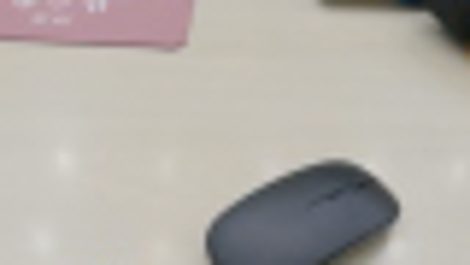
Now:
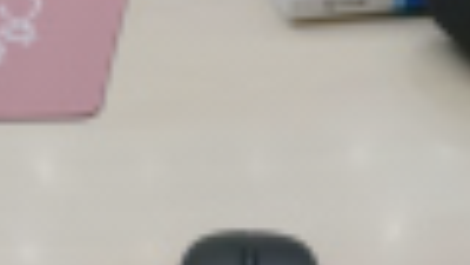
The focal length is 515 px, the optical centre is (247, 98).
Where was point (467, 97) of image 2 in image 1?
[447, 63]
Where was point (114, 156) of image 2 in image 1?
[197, 71]
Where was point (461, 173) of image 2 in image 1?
[435, 104]
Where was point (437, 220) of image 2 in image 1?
[416, 128]
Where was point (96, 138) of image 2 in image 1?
[183, 60]
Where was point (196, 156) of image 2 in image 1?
[254, 75]
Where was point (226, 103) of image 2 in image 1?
[274, 48]
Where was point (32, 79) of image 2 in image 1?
[132, 22]
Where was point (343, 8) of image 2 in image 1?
out of view
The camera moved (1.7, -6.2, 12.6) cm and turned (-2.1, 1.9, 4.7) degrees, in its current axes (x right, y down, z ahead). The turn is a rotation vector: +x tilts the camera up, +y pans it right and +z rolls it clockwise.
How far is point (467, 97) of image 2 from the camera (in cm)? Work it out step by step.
Match in image 1: (447, 63)
Lens distortion: too large to triangulate
Depth ≈ 31.9 cm
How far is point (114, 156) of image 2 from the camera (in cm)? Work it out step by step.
Match in image 1: (197, 71)
Lens distortion: small
Without the rotation = (197, 71) rotated by (2.1, -1.9, -4.7) degrees = (177, 57)
Shift in y = 57 − 156 = -99 px
Pixels from centre = 57 − 98 = -41 px
Depth = (focal length × move down − pixels from centre × move ahead) ÷ shift = (515 × (-6.2) − (-41) × 12.6) ÷ (-99) = (-3193 − (-516.6)) ÷ (-99) = -2676.4 ÷ (-99) = 27.0 cm
